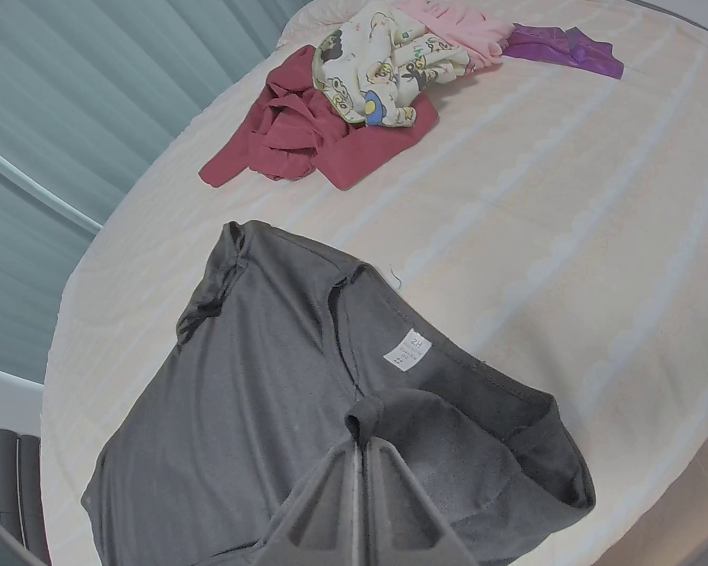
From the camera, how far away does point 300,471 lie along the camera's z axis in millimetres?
179

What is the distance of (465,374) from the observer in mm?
167

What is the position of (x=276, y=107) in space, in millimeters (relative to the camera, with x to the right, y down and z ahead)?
(-106, -245, 340)

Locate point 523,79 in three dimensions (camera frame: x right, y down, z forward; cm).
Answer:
(21.5, -26.4, 27.2)

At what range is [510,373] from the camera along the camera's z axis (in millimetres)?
156

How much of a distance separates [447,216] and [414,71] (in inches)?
6.72

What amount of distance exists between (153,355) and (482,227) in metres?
0.437

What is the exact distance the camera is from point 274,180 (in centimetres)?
37.5

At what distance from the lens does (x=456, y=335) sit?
0.602 feet

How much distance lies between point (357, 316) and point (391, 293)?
0.109ft

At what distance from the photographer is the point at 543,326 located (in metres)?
0.159

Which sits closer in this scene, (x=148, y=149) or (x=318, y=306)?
(x=318, y=306)

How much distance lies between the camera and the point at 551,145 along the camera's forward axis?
0.706 ft

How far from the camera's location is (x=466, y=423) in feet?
0.456

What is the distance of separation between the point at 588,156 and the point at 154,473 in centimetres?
56.3

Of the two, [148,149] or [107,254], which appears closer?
[107,254]

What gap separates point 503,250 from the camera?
19.5cm

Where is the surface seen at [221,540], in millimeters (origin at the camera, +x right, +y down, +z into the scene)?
(-120, 226, 168)

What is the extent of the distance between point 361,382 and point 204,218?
0.397 meters

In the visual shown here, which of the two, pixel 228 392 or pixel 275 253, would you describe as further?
pixel 275 253

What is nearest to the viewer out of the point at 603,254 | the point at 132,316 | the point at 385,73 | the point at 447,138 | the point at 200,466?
the point at 603,254

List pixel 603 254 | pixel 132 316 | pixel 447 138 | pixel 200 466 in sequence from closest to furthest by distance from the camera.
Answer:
pixel 603 254 → pixel 200 466 → pixel 447 138 → pixel 132 316

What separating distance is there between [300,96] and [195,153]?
1.453ft
